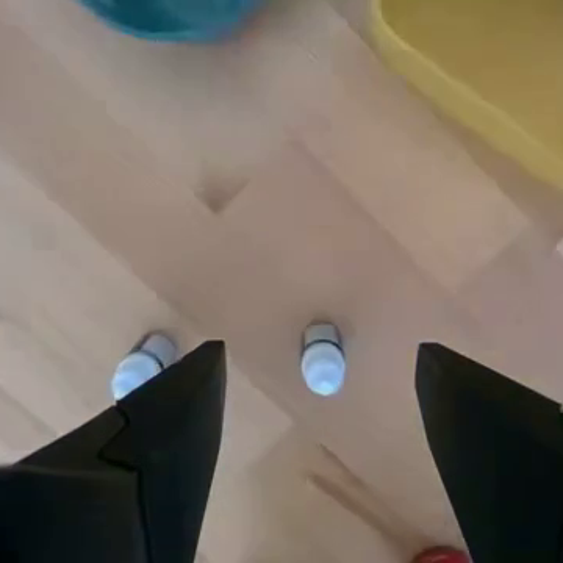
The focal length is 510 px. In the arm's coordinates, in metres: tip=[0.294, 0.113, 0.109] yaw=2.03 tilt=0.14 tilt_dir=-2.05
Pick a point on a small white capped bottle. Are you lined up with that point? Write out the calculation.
Small white capped bottle: pixel (321, 360)
Going straight down, the gripper lands at: (326, 255)
Gap right in the picture ≈ 0.000 m
Gap up in the picture ≈ -0.034 m
Picture right, in the arm's axes = (cos(yaw), sin(yaw)) = (cos(2.03), sin(2.03)) = (-0.443, 0.896)
Picture up, in the arm's axes = (-sin(yaw), cos(yaw)) = (-0.896, -0.443)
Move = gap right × picture right + gap up × picture up = 0.000 × (-0.443, 0.896) + (-0.034) × (-0.896, -0.443) = (0.030, 0.015) m
New position = tip + move = (0.294, 0.113) + (0.030, 0.015) = (0.324, 0.128) m
Length of the move = √(0.030² + 0.015²) = 0.034 m
Lined up (within 0.02 m)? 0.034 ≥ 0.02, so no
